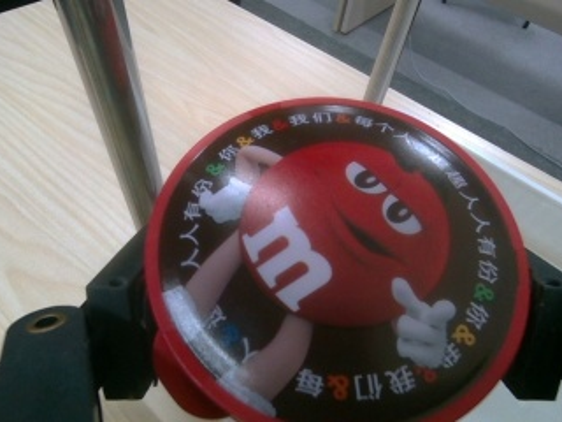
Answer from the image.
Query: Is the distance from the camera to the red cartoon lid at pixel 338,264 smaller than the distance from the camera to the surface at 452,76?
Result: Yep
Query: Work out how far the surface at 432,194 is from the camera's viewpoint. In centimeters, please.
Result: 7.7 centimeters
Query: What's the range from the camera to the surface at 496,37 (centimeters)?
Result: 195.1 centimeters
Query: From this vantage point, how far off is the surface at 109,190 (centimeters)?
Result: 27.9 centimeters
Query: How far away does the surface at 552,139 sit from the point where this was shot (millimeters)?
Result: 1519 millimeters
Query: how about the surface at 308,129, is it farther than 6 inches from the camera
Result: Nope
